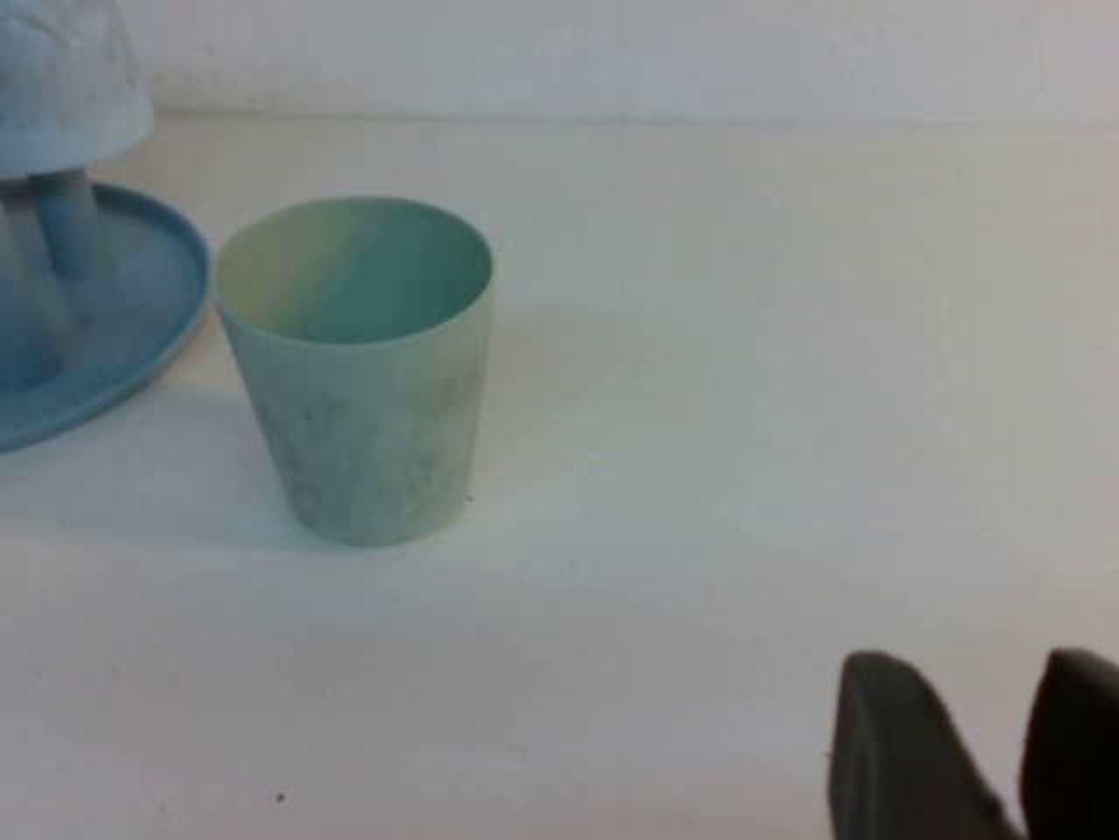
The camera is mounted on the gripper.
Taking its longest dimension, the cup measures about 4.2 inches.
In reality, the cup is 2.7 inches wide.
The distance from the camera to the cup is 10.7 inches.
